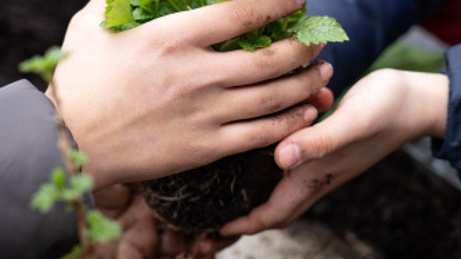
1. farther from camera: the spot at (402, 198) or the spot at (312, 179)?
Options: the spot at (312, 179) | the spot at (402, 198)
the spot at (402, 198)
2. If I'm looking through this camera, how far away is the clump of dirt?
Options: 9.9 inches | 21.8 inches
21.8 inches
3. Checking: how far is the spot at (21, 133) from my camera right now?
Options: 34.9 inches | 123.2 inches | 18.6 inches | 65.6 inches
18.6 inches
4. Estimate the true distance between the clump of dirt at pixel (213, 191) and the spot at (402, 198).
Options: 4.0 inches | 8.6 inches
8.6 inches
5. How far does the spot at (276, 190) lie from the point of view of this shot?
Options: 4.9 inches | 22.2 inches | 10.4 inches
22.2 inches
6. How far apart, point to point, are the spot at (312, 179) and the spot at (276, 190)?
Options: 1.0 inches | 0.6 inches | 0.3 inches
1.0 inches
